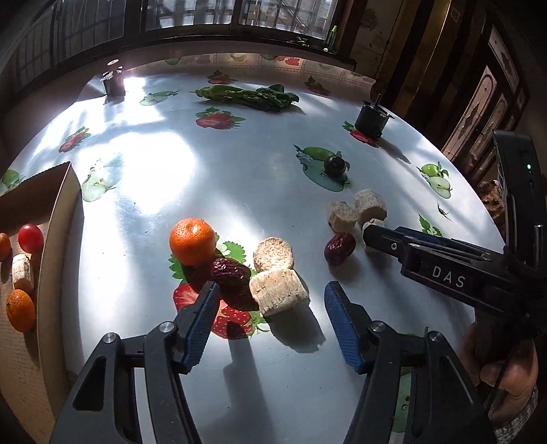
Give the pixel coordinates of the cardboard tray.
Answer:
[56, 239]

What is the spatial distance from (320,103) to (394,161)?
22.5 centimetres

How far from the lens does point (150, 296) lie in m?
0.123

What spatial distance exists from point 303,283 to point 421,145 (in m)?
0.444

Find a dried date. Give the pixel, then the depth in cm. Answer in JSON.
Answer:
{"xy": [230, 272], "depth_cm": 12.9}

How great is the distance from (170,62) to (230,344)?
0.649 metres

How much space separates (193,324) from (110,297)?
0.302 ft

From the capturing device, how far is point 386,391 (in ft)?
0.133

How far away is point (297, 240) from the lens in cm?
17.5

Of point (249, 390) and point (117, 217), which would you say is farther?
point (117, 217)

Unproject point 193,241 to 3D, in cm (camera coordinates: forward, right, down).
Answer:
(12.8, -5.1, 0.7)

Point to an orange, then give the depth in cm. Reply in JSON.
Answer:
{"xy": [192, 241], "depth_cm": 12.8}

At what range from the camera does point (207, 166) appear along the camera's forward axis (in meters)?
0.209

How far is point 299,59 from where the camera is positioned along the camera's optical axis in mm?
436

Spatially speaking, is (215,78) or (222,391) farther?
(215,78)

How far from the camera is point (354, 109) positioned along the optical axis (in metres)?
0.452

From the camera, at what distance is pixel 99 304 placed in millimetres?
108

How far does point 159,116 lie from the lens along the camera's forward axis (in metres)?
0.268

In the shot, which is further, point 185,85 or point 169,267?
point 185,85

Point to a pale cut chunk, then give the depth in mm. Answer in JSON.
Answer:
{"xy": [279, 289], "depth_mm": 118}

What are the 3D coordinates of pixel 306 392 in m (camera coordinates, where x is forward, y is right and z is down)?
(0.104, 0.022, 0.104)
